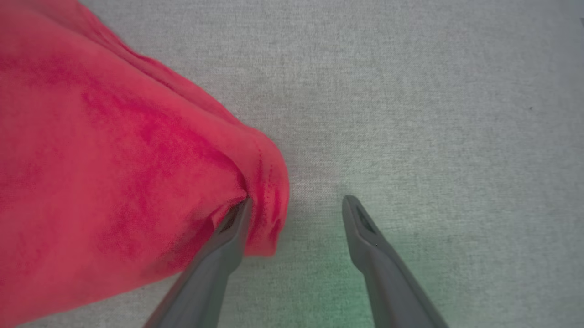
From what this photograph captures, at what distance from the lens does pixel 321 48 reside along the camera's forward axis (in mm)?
139

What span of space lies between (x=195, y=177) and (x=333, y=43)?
0.12 metres

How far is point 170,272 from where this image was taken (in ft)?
0.33

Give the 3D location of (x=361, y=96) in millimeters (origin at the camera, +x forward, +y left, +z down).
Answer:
(131, -41, -39)

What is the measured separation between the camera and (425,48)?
0.15 metres

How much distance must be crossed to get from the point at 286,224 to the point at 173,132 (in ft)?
0.23

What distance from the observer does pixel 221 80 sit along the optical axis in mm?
128

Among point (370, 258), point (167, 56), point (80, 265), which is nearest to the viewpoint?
point (370, 258)

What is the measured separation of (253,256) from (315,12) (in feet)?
0.51

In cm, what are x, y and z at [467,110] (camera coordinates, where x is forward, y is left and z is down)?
(13.4, -10.7, -3.1)

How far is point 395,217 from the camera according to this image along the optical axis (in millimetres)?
114

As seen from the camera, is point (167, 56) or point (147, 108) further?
point (167, 56)

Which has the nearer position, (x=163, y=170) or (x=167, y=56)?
(x=163, y=170)

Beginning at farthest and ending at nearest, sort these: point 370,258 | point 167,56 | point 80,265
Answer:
1. point 167,56
2. point 80,265
3. point 370,258

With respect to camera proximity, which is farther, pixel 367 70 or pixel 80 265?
pixel 367 70

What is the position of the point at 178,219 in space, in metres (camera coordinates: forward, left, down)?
(0.101, 0.051, 0.026)

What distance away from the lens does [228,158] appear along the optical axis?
107 mm

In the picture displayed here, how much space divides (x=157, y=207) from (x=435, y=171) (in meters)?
0.14

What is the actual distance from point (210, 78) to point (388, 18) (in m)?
0.13

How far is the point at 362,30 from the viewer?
5.76 inches

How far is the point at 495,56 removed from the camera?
0.15 metres

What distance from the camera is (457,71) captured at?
14.2 cm

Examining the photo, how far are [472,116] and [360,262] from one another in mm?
118
